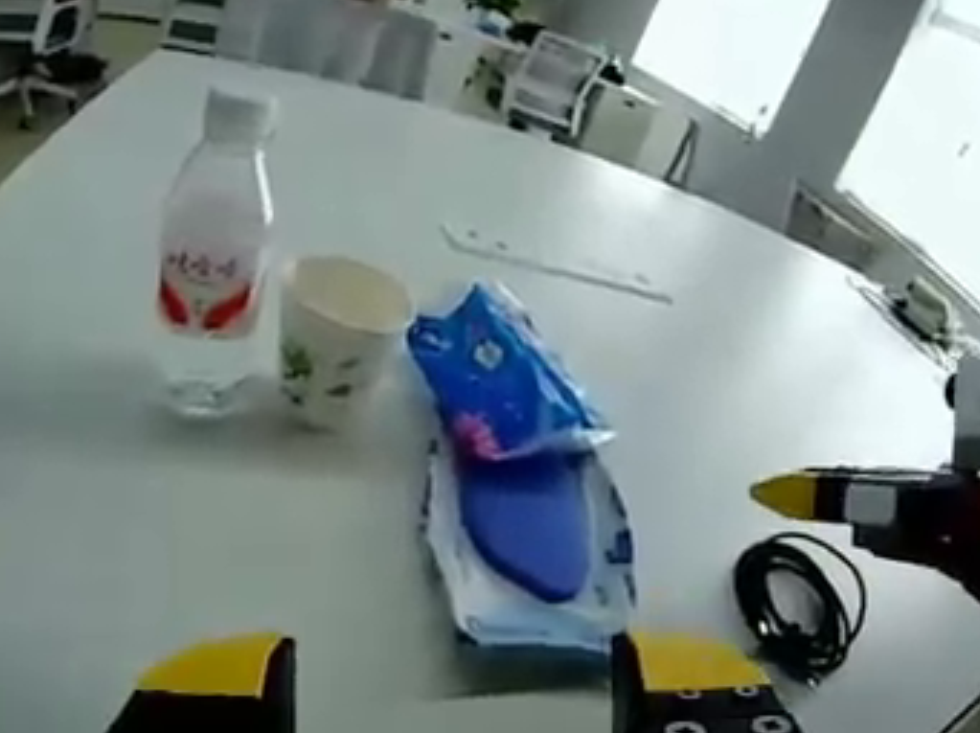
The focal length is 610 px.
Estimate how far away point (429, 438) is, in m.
0.368
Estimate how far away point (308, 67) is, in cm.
105.3
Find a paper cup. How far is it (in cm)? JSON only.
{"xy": [326, 366], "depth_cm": 30.7}
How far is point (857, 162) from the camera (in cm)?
240.3
